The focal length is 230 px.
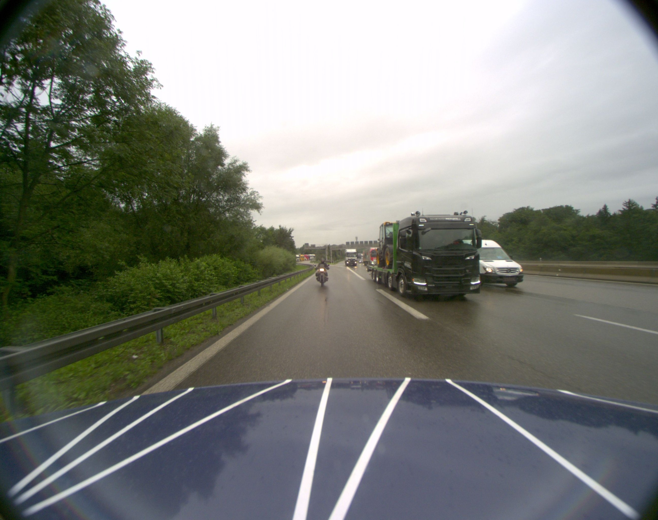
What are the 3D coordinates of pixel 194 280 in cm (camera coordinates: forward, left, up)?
(1382, 813, -107)

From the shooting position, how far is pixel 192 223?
61.4 ft

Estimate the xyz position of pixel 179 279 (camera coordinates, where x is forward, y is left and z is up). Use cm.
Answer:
(1171, 763, -86)

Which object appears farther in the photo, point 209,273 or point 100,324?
point 209,273

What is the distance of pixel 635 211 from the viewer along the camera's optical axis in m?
69.7

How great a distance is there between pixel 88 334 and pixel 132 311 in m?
2.59

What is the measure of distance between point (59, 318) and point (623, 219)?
118155 millimetres

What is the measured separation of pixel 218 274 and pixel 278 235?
3860 centimetres

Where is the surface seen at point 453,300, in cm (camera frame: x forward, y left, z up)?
(811, -434, -133)

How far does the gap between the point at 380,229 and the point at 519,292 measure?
7.15 m

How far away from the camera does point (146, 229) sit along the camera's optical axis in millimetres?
17644

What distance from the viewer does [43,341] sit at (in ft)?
21.7

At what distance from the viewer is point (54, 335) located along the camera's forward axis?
689cm

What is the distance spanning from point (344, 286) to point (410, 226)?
286 inches

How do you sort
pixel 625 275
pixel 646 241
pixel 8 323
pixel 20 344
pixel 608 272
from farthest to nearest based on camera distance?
pixel 646 241, pixel 608 272, pixel 625 275, pixel 8 323, pixel 20 344

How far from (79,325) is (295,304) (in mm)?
7070

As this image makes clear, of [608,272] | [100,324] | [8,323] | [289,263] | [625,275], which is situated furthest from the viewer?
[289,263]

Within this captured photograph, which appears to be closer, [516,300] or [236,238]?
[516,300]

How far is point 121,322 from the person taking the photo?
9.67m

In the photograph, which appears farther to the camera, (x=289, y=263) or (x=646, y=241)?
(x=646, y=241)

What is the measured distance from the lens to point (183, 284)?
42.6 ft

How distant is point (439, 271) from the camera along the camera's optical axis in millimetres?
8223

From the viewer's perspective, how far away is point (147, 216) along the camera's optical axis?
63.3 feet
